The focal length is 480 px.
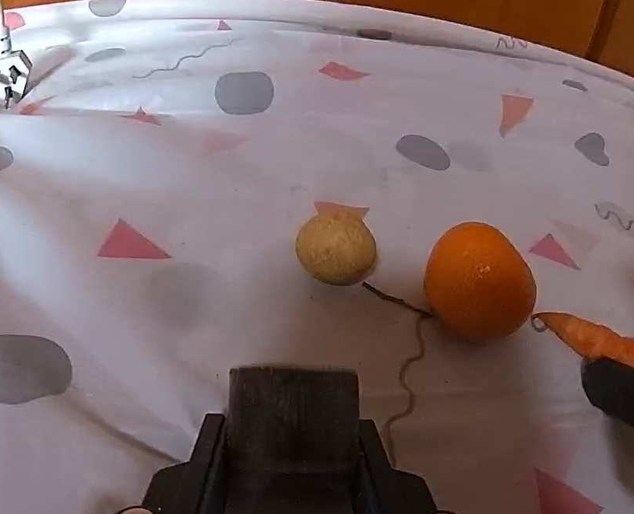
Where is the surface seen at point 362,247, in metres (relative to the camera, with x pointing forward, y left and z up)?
(0.156, -0.015, 0.003)

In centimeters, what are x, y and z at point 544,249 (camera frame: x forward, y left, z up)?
(20.4, -10.5, 0.6)

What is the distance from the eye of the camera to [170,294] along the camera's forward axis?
0.481ft

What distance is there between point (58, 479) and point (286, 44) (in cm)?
30.8

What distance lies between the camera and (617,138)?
0.945ft

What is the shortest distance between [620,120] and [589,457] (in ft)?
0.882

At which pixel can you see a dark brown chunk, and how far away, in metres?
[294,421], 0.101 metres

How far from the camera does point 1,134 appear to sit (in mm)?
190

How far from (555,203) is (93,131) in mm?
236

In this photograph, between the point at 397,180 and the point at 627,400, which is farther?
the point at 397,180

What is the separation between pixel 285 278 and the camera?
0.530 ft

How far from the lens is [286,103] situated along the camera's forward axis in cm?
24.5

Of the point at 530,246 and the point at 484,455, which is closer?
the point at 484,455

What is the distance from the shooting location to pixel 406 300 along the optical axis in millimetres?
165

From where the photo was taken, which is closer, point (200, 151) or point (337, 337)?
point (337, 337)

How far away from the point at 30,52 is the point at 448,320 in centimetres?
35.2

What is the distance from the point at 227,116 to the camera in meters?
0.236

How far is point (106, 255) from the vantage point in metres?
0.153
